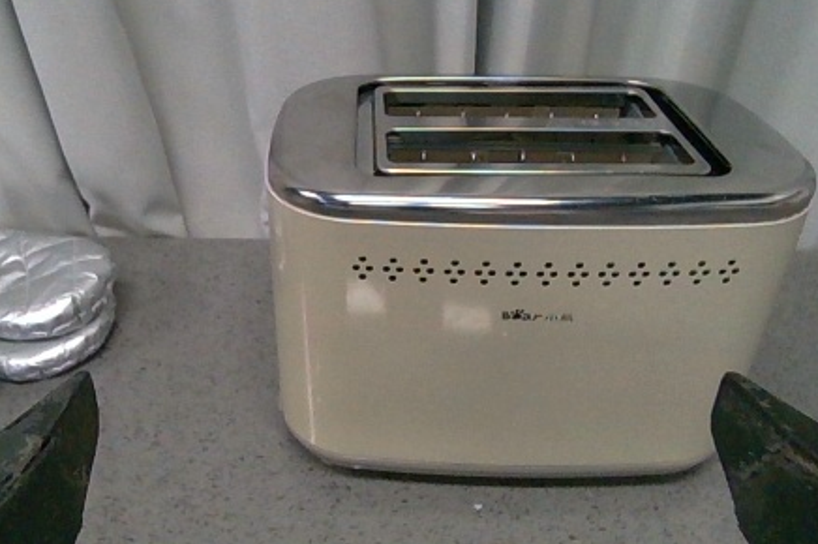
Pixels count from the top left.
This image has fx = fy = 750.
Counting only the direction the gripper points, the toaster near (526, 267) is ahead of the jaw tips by 19.9 centimetres.
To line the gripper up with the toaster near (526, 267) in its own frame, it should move 7.8 centimetres to the right and 11.1 centimetres down.
